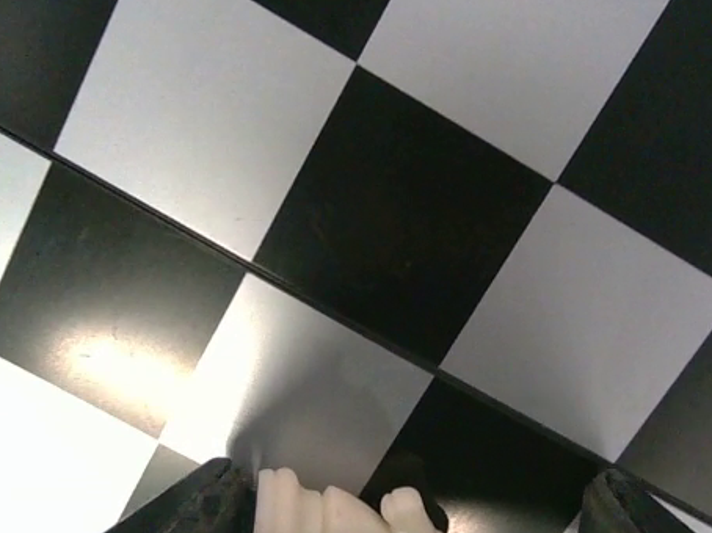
the spot at pixel (281, 159) depth (from camera):
8.7 cm
the spot at pixel (121, 271) z-depth:
9.3 cm
depth to the spot at pixel (85, 212):
9.2 cm
